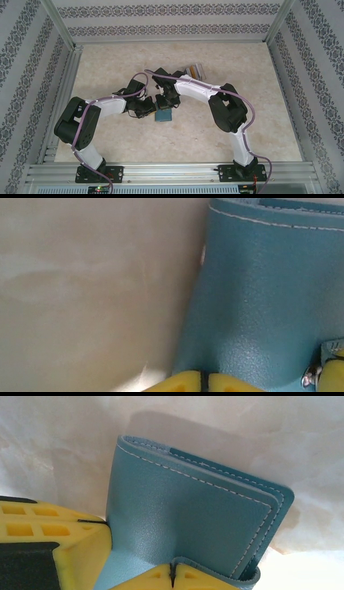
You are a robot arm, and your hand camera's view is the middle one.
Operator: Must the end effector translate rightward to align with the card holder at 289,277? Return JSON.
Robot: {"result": true}
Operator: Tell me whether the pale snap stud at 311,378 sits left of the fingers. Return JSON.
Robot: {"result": false}
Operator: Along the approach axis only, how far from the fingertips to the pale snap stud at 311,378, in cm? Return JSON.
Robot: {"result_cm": 1.5}
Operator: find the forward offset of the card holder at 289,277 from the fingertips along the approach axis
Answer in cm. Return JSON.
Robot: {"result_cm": 0.8}
